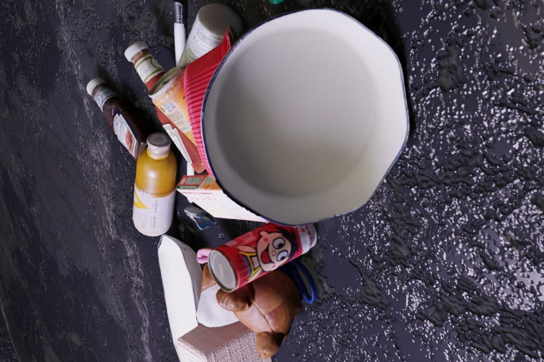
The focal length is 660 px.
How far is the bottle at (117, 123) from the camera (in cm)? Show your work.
Endpoints: (90, 80), (144, 148)
Physical size ≈ 14.8 cm
Size in pixels = √((144 − 90)² + (148 − 80)²) = 87 px
Distance = focal length × physical size ÷ size in pixels = 660 × 14.8 ÷ 87 = 112.3 cm
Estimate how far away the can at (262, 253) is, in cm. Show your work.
Endpoints: (213, 276), (314, 225)
Physical size ≈ 13.8 cm
Size in pixels = √((314 − 213)² + (276 − 225)²) = 113 px
Distance = focal length × physical size ÷ size in pixels = 660 × 13.8 ÷ 113 = 80.6 cm
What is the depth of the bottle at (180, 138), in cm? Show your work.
Endpoints: (133, 43), (202, 172)
Physical size ≈ 20.6 cm
Size in pixels = √((202 − 133)² + (172 − 43)²) = 146 px
Distance = focal length × physical size ÷ size in pixels = 660 × 20.6 ÷ 146 = 93.1 cm
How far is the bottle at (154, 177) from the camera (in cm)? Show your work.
Endpoints: (160, 132), (150, 236)
Physical size ≈ 16.9 cm
Size in pixels = √((160 − 150)² + (236 − 132)²) = 104 px
Distance = focal length × physical size ÷ size in pixels = 660 × 16.9 ÷ 104 = 107.2 cm
